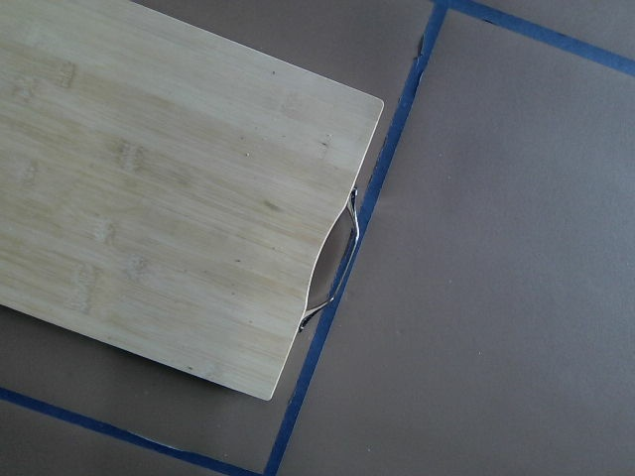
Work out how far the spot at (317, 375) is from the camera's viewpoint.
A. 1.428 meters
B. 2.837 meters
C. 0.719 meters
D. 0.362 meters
D
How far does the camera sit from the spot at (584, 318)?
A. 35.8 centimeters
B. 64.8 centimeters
A
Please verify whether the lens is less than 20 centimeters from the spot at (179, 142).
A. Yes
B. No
B
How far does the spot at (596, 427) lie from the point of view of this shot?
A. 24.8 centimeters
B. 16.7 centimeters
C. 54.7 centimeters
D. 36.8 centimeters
D
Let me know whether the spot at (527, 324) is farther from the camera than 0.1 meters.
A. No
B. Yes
B
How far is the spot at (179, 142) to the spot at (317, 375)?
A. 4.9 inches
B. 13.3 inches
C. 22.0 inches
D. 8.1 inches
D
